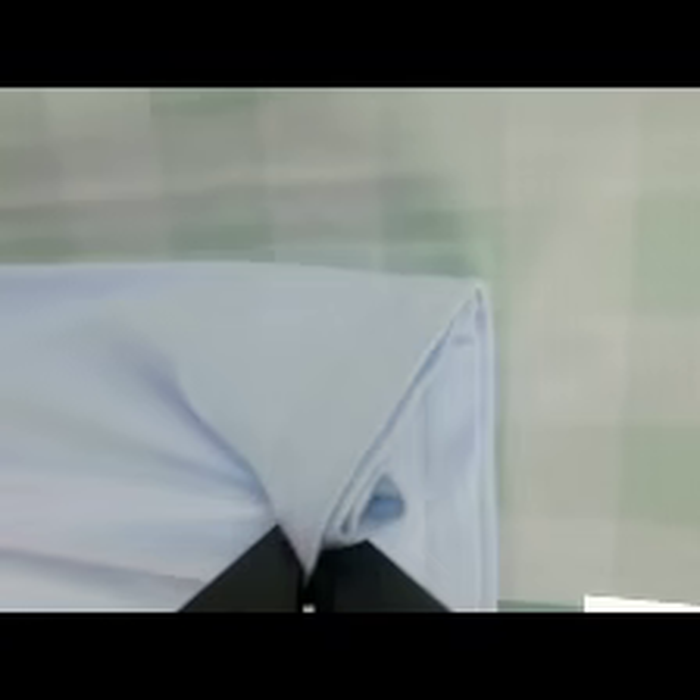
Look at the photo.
**Question:** So how far away from us is point 489,539 in this picture? Use millimetres.
**Answer:** Around 276 mm

**Question:** distance camera point 492,310
Use millimetres.
**Answer:** Around 247 mm

**Question:** Using depth, how far is point 492,310 from point 489,539? Use millimetres.
**Answer:** Around 90 mm

**Question:** Is point 204,139 in excess of 100 mm from the lens? (Y/N)
**Answer:** Y

**Question:** Distance of point 345,592 from the lens? Use millimetres.
**Answer:** Around 143 mm

**Question:** Distance of point 507,367 from the lens? Use millimetres.
**Answer:** Around 253 mm

**Question:** How far off is point 610,585 from whoever took this picture? Use millimetres.
**Answer:** Around 276 mm

